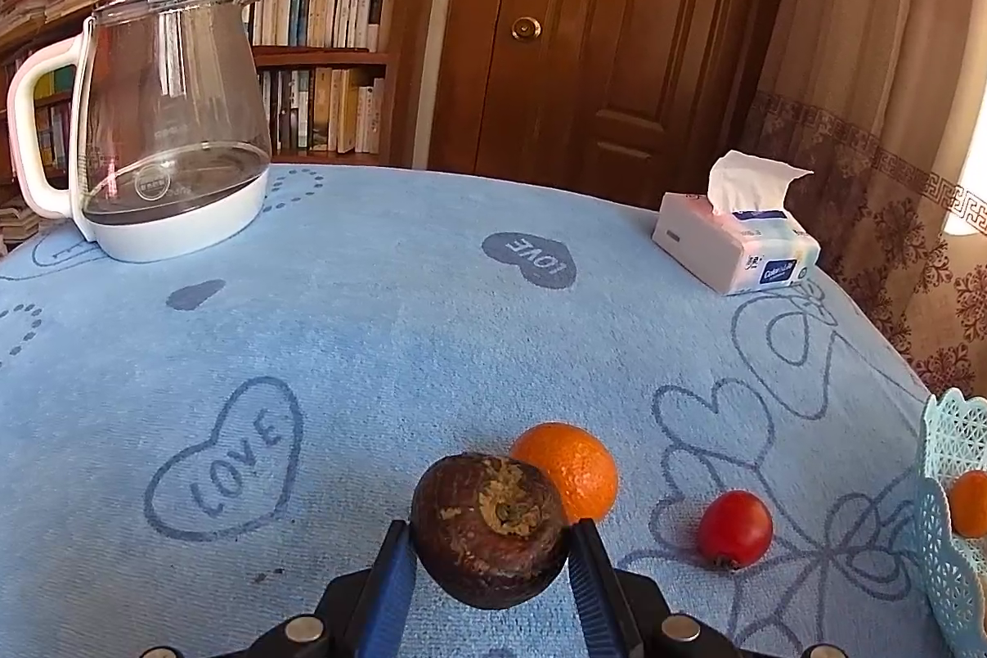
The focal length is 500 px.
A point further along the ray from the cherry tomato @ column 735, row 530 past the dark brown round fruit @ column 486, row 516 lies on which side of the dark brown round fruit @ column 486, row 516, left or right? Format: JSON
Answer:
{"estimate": "left"}
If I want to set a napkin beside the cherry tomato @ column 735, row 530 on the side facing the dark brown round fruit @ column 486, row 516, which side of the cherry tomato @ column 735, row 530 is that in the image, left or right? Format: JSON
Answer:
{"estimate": "left"}
